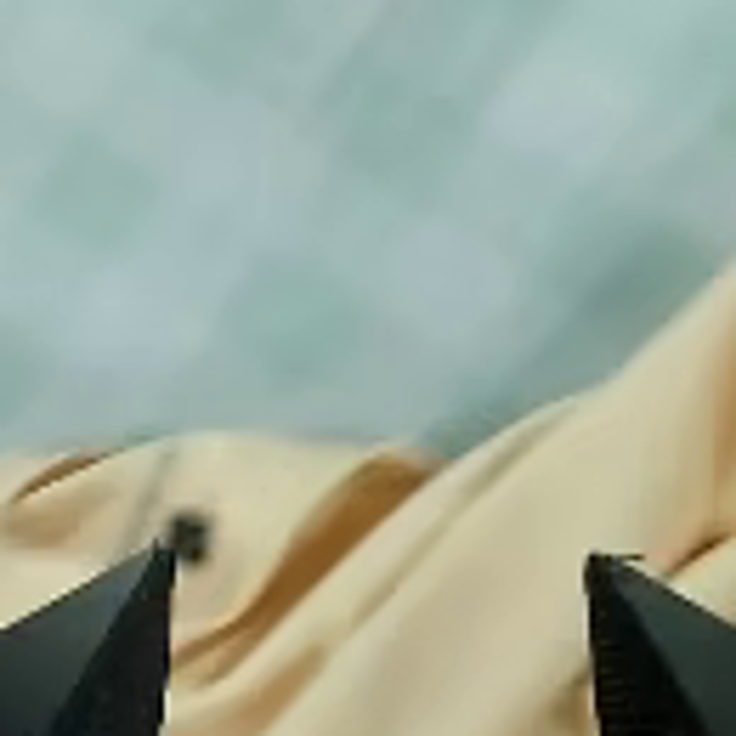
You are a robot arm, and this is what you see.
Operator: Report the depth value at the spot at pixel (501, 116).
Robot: Roughly 42.6 cm from the viewpoint.
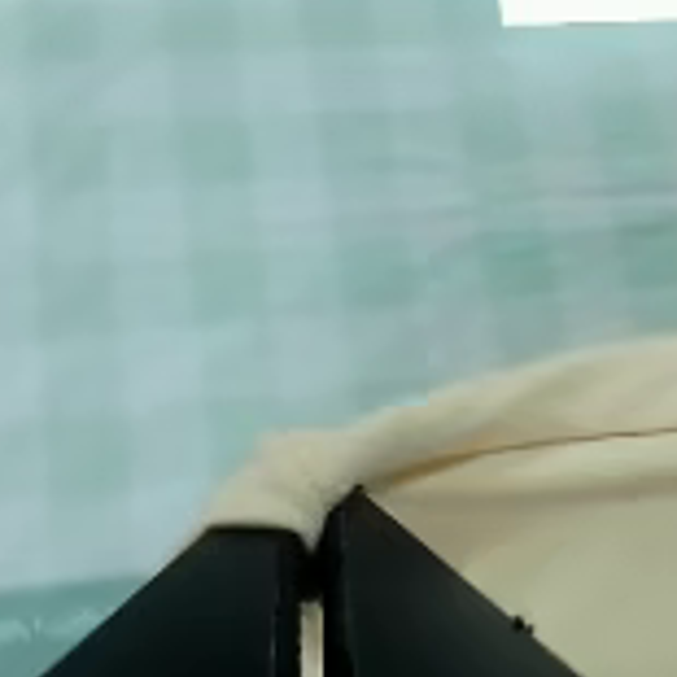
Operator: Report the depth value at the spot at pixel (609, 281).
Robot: Roughly 56.2 cm from the viewpoint.
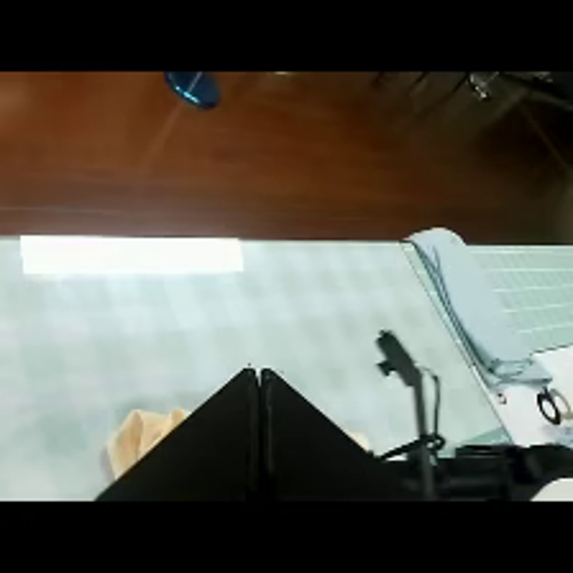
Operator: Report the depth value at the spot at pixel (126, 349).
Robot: Roughly 67.1 cm from the viewpoint.
